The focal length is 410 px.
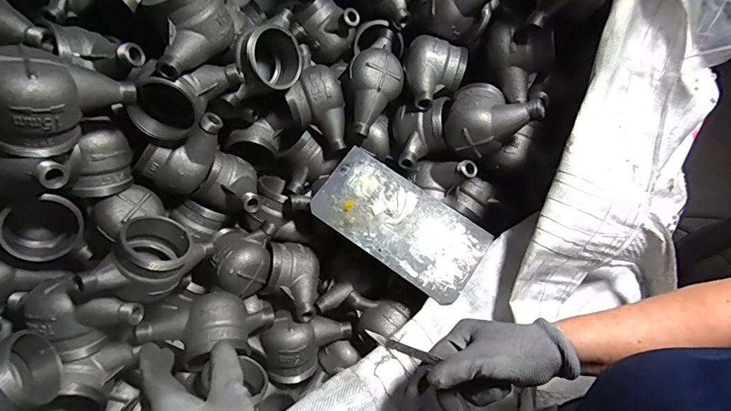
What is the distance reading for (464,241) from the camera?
57.2 centimetres

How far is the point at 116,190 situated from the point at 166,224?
0.084 meters

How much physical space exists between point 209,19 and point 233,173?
0.666ft

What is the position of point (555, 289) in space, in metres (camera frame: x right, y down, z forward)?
(0.246, 0.108, 0.532)

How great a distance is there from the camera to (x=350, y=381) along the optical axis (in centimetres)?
45.3

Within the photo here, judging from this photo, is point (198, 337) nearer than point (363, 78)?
Yes

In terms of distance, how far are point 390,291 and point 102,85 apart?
0.431m

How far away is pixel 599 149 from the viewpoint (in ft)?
1.548

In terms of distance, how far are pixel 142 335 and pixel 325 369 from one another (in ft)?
0.836

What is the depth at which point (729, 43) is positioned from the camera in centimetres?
42.0

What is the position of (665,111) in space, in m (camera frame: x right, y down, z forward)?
(0.335, -0.106, 0.461)

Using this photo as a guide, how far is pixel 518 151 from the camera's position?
0.588 meters

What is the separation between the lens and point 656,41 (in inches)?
18.30

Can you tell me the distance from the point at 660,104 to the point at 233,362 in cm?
51.5

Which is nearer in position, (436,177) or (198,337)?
(198,337)

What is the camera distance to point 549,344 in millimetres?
358

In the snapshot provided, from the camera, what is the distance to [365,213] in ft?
1.909

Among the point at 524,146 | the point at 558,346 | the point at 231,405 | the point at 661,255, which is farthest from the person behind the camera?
the point at 524,146

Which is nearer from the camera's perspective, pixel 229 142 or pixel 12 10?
pixel 12 10

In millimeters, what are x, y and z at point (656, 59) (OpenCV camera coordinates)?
(329, -165, 465)

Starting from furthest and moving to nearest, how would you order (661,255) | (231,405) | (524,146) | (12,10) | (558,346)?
(524,146) → (661,255) → (12,10) → (558,346) → (231,405)

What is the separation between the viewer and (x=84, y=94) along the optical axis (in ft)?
1.327

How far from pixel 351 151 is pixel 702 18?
42.3 cm
